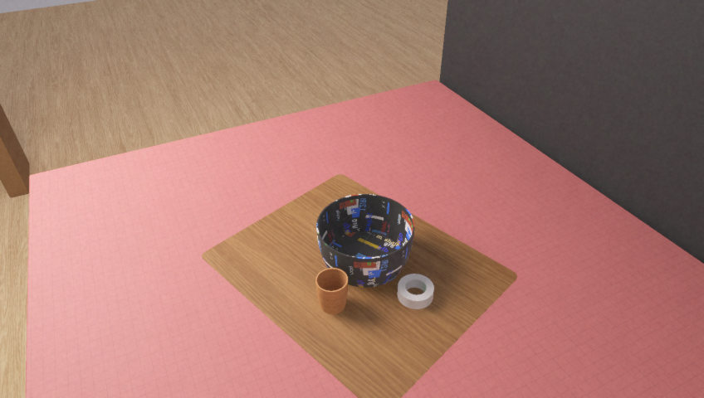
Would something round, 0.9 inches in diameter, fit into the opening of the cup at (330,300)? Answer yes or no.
yes

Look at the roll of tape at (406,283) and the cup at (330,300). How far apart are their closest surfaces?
about 3.1 inches

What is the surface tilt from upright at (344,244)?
about 90°

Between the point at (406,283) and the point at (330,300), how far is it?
about 4.9 inches

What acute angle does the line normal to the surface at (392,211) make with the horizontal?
about 4°

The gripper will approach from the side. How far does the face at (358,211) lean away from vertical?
about 7°

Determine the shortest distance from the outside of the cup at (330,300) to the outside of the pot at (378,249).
about 0.4 inches

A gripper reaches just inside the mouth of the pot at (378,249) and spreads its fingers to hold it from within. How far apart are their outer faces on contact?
about 5.9 inches

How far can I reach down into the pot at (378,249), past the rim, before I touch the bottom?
about 2.9 inches

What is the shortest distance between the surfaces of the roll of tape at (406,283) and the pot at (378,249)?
about 0.5 inches

